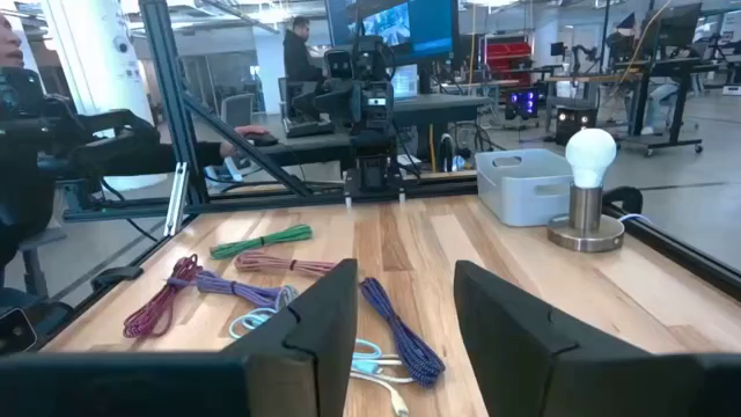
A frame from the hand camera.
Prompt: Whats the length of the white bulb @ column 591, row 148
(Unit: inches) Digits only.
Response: 3.1

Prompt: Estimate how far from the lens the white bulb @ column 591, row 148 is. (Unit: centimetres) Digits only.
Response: 48.5

